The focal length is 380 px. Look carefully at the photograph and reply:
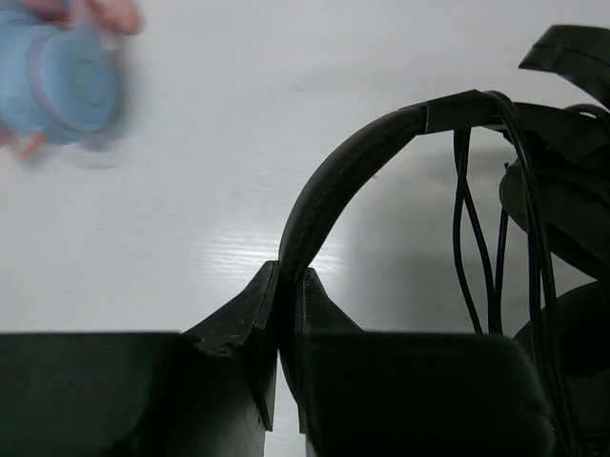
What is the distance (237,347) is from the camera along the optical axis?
0.209ft

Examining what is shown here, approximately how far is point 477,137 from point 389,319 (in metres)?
0.137

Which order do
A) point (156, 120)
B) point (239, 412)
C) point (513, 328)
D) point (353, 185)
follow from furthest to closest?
point (156, 120), point (513, 328), point (353, 185), point (239, 412)

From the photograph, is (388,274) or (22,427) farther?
(388,274)

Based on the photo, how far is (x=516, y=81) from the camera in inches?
9.69

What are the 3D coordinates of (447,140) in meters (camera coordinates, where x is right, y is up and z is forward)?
(0.097, 0.063, 0.254)

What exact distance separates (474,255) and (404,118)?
0.157 m

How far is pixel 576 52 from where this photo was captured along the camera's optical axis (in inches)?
3.78

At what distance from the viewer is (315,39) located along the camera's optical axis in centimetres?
27.9

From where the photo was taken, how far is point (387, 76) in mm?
266

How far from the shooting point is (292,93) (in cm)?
28.1

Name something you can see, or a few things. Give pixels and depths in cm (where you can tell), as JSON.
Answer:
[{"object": "cable strands", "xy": [457, 238]}, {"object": "earcup", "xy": [562, 214], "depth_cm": 13.4}]

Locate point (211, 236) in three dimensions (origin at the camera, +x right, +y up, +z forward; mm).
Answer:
(-73, -4, 292)

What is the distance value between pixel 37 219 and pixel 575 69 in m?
0.389

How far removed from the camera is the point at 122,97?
31.6 centimetres

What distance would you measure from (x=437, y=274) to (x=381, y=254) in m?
0.039

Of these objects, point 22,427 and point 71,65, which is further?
point 71,65

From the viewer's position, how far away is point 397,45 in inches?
10.42
